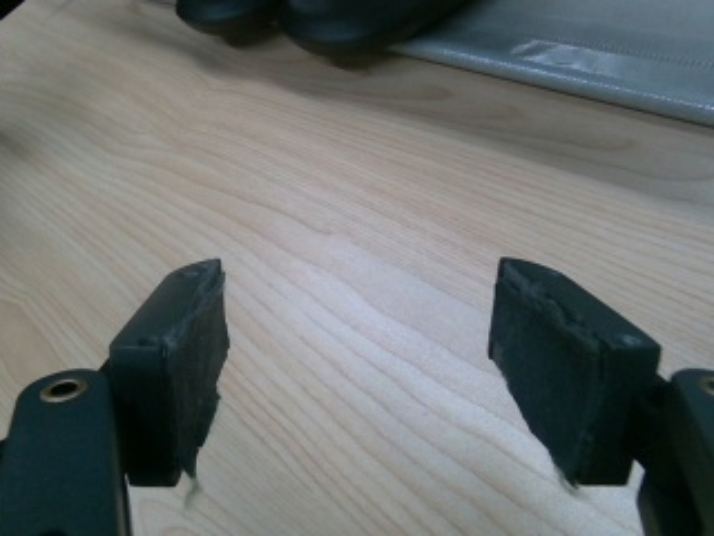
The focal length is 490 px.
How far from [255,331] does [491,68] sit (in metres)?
0.167

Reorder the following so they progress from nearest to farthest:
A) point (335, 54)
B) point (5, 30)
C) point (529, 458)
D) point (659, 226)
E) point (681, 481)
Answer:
point (681, 481) → point (529, 458) → point (659, 226) → point (335, 54) → point (5, 30)

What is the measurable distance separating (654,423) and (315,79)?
0.250 meters

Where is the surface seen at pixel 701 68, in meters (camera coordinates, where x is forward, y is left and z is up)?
(0.210, -0.142, 0.083)

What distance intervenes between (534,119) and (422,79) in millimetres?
63

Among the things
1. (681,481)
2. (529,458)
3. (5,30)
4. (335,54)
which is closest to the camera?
(681,481)

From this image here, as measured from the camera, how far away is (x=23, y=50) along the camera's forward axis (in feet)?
1.298

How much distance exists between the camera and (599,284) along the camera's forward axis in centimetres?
17.6

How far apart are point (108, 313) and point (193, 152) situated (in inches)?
4.00

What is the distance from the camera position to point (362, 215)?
0.217 m

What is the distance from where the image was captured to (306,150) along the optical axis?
24.7 cm

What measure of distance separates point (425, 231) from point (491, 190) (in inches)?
1.29

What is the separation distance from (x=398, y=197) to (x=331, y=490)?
122 mm

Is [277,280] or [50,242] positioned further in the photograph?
[50,242]

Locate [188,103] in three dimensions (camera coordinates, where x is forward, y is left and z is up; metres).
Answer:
(0.294, 0.105, 0.102)

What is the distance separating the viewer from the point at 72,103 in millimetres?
330

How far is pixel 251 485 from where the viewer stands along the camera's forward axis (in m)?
0.168

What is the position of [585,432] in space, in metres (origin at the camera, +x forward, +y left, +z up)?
(0.074, -0.034, -0.024)

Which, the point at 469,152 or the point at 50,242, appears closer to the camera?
the point at 469,152

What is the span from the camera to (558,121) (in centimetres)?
21.7

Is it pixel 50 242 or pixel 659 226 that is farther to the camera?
pixel 50 242

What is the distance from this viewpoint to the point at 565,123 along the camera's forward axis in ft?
0.707

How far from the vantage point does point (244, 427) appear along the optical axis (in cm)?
18.0
